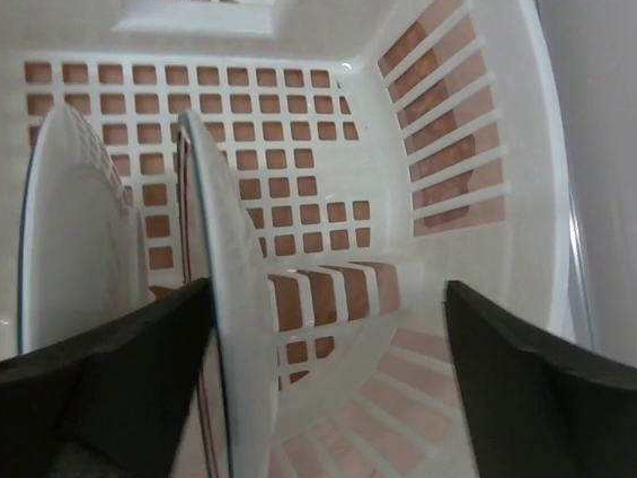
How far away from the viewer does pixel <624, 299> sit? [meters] 0.434 meters
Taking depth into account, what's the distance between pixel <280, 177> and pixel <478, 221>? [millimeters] 149 millimeters
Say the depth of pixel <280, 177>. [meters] 0.336 meters
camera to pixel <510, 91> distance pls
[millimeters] 239 millimeters
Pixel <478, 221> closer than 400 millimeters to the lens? yes
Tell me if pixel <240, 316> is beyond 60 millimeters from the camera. yes
